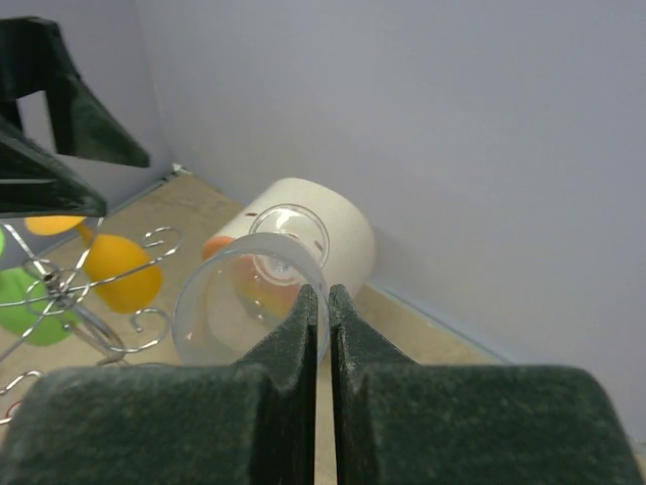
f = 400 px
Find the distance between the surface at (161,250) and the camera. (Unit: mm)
Estimated at 845 mm.
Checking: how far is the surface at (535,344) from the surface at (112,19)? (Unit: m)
About 0.969 m.
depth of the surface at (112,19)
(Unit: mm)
Roughly 756 mm.
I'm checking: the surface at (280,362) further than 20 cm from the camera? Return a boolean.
false
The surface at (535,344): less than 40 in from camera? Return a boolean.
true
